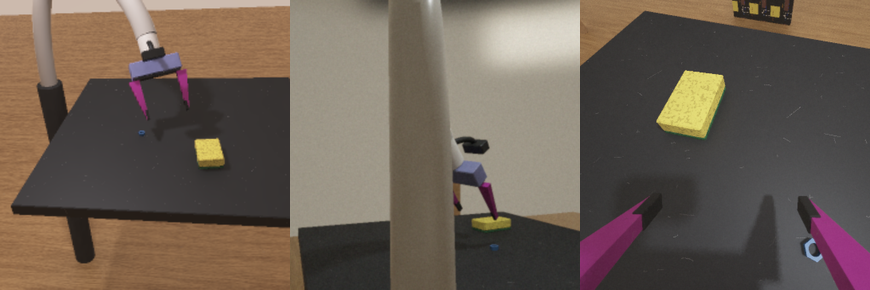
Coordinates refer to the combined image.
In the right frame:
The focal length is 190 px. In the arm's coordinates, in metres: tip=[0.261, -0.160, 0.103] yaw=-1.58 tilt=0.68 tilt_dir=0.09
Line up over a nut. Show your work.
Nut: pixel (807, 252)
Where the gripper would land if lowered vertically: (738, 213)
Error right in the image ≈ 0.064 m
Error up in the image ≈ -0.034 m
Image right, in the arm's axes = (cos(yaw), sin(yaw)) = (cos(-1.58), sin(-1.58)) = (-0.009, -1.000)
Image up, in the arm's axes = (-sin(yaw), cos(yaw)) = (1.000, -0.009)
Move = error right × image right + error up × image up = 0.064 × (-0.009, -1.000) + (-0.034) × (1.000, -0.009) = (-0.035, -0.064) m
New position = tip + move = (0.261, -0.160) + (-0.035, -0.064) = (0.226, -0.224) m
Length of the move = √((-0.035)² + (-0.064)²) = 0.073 m
Lined up before moving (within 0.02 m)? 0.073 ≥ 0.02, so no
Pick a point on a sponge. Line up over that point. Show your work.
Sponge: pixel (693, 105)
Where the gripper would land if lowered vertically: (738, 213)
Error right in the image ≈ -0.058 m
Error up in the image ≈ 0.123 m
Image right, in the arm's axes = (cos(yaw), sin(yaw)) = (cos(-1.58), sin(-1.58)) = (-0.009, -1.000)
Image up, in the arm's axes = (-sin(yaw), cos(yaw)) = (1.000, -0.009)
Move = error right × image right + error up × image up = -0.058 × (-0.009, -1.000) + 0.123 × (1.000, -0.009) = (0.124, 0.057) m
New position = tip + move = (0.261, -0.160) + (0.124, 0.057) = (0.385, -0.103) m
Length of the move = √(0.124² + 0.057²) = 0.136 m
Lined up before moving (within 0.02 m)? 0.136 ≥ 0.02, so no
